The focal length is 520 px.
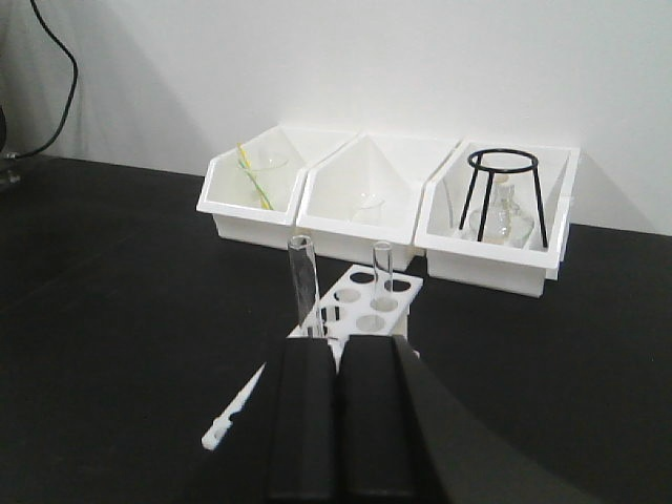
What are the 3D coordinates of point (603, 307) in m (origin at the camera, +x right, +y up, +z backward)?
(0.302, -0.080, -0.592)

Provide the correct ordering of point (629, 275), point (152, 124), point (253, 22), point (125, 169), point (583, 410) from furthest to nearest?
1. point (125, 169)
2. point (152, 124)
3. point (253, 22)
4. point (629, 275)
5. point (583, 410)

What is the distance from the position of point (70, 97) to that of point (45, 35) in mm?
124

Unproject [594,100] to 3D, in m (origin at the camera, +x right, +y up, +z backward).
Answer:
(0.330, 0.173, -0.667)

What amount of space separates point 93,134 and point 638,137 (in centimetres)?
99.6

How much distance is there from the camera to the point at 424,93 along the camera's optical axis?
75.8 centimetres

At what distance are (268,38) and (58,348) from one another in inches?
21.35

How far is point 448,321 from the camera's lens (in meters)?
0.578

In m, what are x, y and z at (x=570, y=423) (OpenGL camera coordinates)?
(0.199, -0.159, -0.443)

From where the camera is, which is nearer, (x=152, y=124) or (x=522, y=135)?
(x=522, y=135)

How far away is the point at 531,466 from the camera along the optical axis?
0.073 m

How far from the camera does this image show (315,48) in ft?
2.624

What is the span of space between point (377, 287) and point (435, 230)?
21.5 centimetres

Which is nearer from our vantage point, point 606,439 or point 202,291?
point 606,439

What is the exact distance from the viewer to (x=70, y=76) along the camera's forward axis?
1.054m

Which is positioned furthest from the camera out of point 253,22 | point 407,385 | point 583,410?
point 253,22

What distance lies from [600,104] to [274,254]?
18.60 inches

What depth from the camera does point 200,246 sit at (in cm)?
78.2

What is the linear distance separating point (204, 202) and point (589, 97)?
526 millimetres

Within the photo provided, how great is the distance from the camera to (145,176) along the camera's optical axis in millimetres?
1087

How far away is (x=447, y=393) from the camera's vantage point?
0.309ft

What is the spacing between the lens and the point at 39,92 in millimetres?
1117

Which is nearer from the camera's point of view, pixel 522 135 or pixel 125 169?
pixel 522 135
